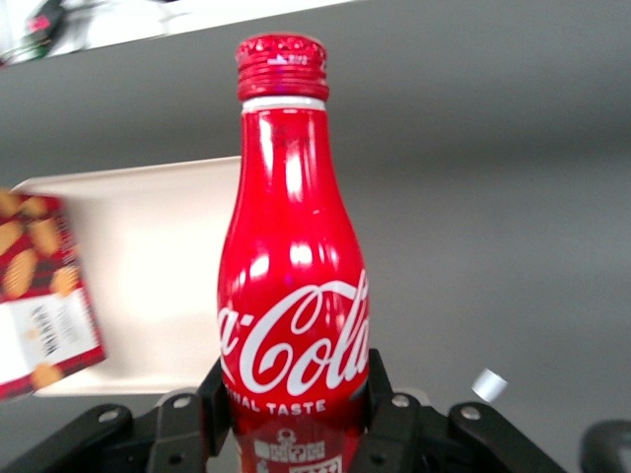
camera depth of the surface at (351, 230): 11.6 centimeters.
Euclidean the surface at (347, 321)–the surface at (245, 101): 6.9 centimeters.
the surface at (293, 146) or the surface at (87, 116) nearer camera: The surface at (293, 146).
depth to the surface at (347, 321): 10.8 centimeters.
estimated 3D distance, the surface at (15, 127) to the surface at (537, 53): 62.5 centimeters.
